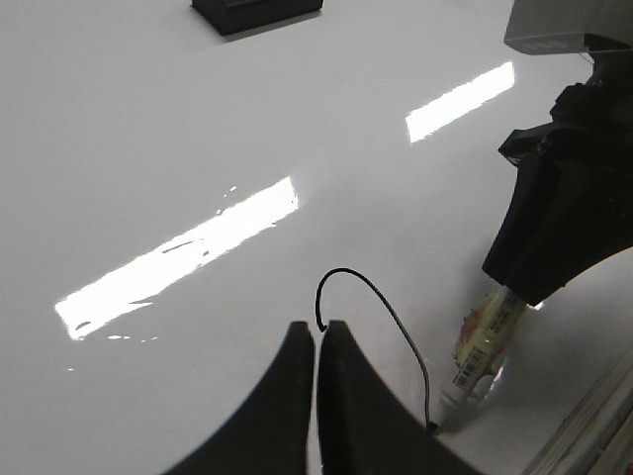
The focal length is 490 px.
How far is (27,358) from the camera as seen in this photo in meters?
0.243

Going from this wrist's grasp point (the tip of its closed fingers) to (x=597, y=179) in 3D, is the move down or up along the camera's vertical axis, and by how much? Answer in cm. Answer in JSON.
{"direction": "up", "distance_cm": 5.1}

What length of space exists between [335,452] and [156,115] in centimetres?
32.3

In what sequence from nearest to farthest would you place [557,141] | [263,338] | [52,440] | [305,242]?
[52,440]
[557,141]
[263,338]
[305,242]

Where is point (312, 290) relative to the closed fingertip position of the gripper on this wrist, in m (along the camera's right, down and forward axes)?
(-0.003, 0.013, 0.191)

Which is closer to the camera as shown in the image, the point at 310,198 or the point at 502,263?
the point at 502,263

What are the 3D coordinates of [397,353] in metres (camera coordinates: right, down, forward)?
(0.049, 0.083, 0.299)

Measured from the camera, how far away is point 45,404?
0.234 m

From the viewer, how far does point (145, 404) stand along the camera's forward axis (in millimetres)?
245

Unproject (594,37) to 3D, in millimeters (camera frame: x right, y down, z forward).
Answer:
(118, -77, 210)

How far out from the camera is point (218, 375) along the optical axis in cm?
26.2

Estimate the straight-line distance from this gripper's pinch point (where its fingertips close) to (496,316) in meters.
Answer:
0.171

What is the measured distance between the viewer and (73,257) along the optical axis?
0.912 feet

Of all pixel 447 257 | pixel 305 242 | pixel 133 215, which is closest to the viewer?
pixel 133 215

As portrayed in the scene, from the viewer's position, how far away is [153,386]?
0.823 feet

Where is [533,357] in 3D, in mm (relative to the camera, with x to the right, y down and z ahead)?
(143, 93, 326)

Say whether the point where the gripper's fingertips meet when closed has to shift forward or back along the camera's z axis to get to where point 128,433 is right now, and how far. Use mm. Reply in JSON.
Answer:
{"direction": "forward", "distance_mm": 120}

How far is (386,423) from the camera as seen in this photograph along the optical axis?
0.073 m

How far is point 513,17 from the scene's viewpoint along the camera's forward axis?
9.35 inches

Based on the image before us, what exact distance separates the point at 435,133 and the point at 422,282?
0.160 m

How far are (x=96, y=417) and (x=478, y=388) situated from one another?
0.200m

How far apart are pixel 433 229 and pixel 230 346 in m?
0.177

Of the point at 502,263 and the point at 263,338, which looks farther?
the point at 263,338

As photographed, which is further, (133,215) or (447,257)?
(447,257)

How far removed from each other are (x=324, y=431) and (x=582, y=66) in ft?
2.025

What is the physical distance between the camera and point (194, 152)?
0.344 m

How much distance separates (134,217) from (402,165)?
210 millimetres
